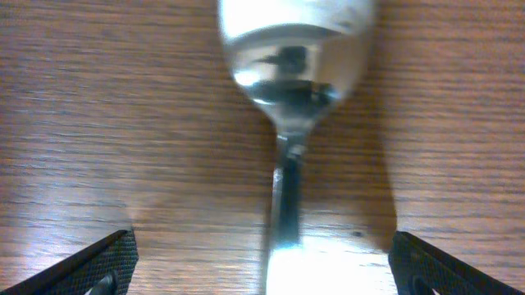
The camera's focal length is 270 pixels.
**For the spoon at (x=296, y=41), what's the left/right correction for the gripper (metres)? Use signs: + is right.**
0.010

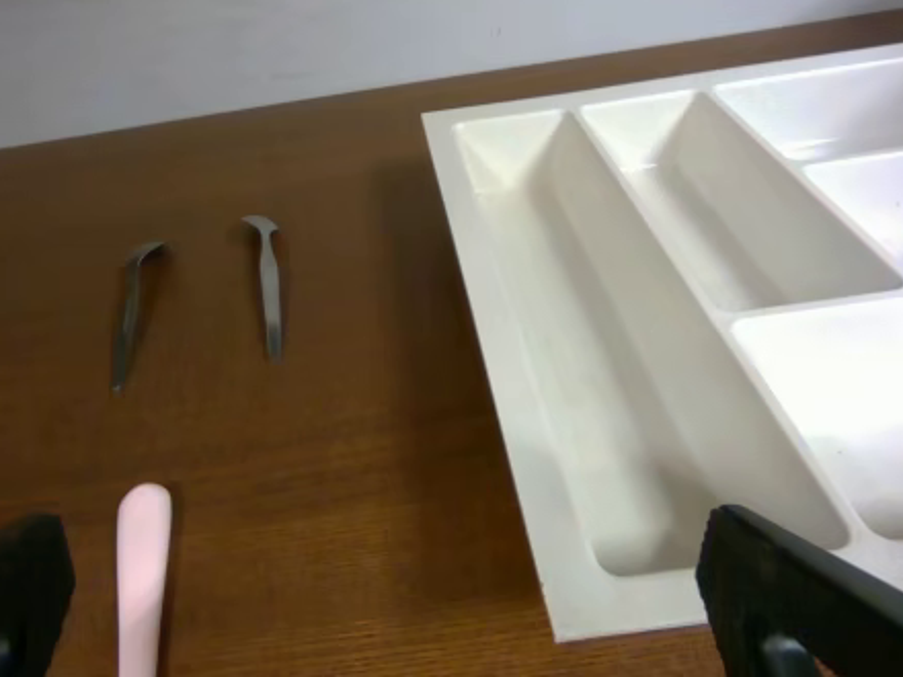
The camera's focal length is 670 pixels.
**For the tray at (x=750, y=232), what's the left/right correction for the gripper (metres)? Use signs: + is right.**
0.194

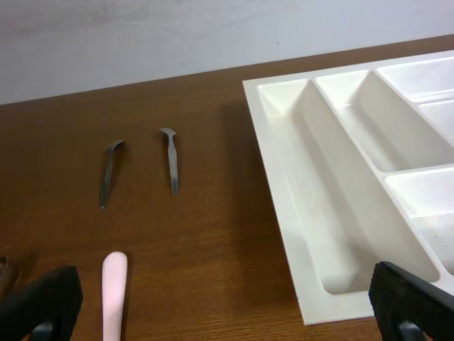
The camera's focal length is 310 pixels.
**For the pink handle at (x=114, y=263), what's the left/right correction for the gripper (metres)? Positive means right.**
-0.101

